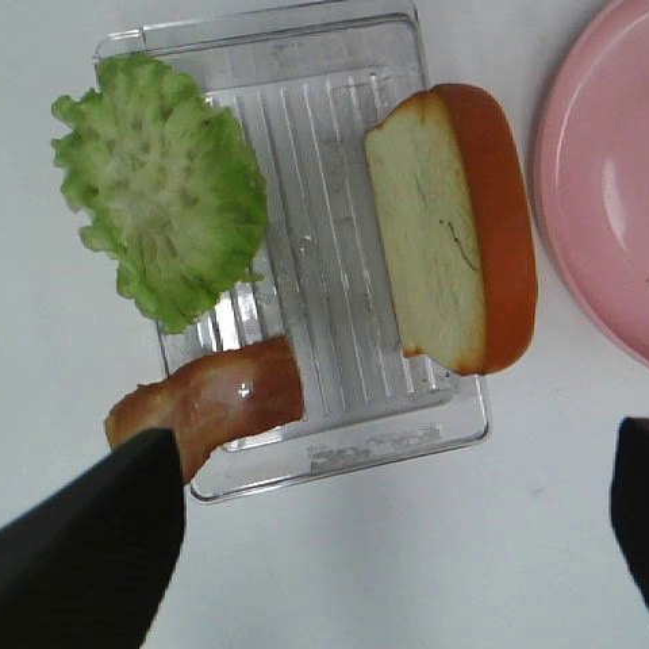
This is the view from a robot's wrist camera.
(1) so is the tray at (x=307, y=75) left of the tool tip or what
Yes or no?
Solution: Yes
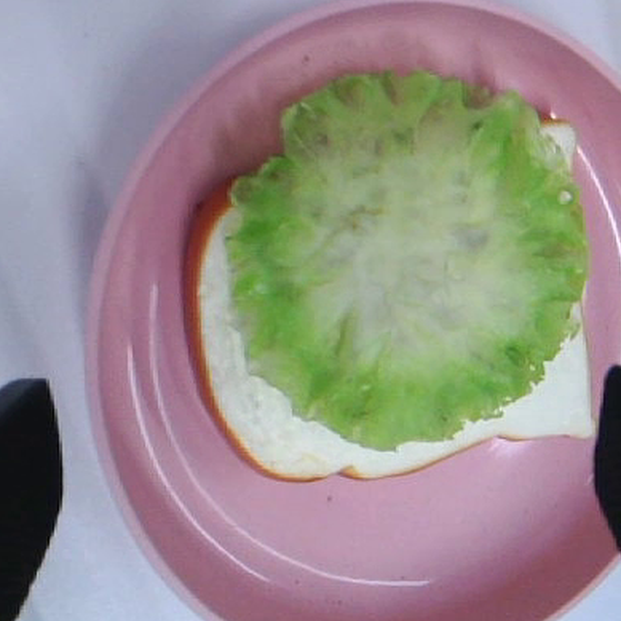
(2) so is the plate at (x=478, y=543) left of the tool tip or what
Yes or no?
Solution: No
